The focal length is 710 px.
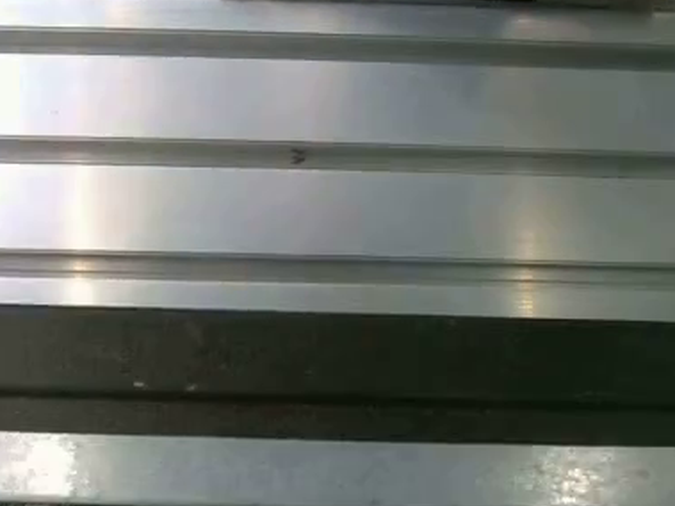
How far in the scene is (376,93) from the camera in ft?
0.85

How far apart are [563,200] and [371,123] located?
0.07 m

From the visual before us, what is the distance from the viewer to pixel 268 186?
25.1 centimetres

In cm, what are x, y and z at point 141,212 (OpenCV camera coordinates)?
(-6.8, -1.4, 24.3)

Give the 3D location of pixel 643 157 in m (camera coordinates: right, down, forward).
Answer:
(0.108, -0.033, 0.266)

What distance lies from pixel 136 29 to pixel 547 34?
14.7cm

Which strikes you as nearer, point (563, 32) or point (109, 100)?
point (109, 100)

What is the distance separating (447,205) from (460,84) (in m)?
0.04

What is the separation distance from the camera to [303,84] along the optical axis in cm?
25.8

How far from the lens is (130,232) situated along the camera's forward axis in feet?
0.79

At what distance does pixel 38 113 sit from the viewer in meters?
0.24

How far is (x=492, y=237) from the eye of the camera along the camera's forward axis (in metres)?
0.26

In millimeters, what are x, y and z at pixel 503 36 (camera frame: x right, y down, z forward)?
(59, -77, 268)

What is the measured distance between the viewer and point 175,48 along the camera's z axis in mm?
255

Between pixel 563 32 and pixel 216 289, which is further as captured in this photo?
pixel 563 32

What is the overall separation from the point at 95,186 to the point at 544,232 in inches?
6.21

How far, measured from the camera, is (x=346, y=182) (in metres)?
0.25

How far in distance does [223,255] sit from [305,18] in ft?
0.29

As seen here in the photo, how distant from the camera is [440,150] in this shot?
25.9cm

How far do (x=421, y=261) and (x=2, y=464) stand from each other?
0.652ft
